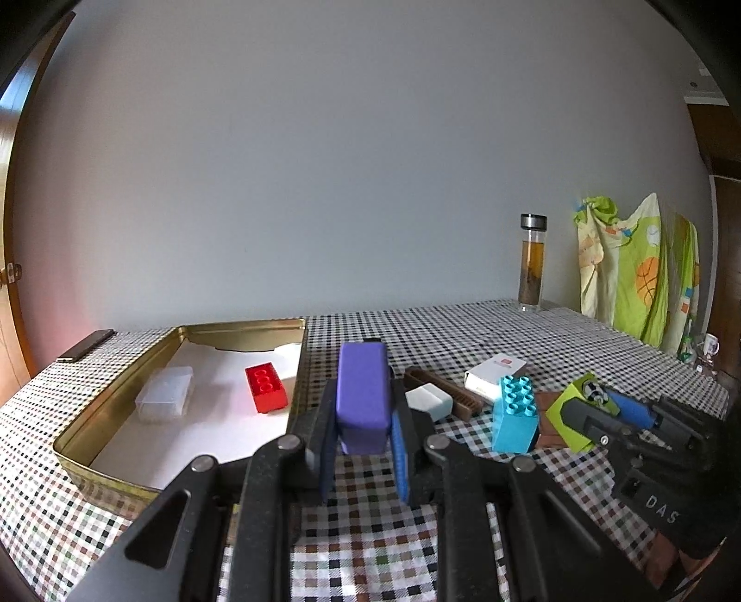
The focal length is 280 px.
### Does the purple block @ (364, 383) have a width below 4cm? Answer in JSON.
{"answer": true}

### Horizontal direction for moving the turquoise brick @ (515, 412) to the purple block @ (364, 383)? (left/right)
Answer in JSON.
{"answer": "left"}

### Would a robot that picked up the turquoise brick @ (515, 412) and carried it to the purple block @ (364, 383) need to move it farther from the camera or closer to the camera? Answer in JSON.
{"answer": "closer"}

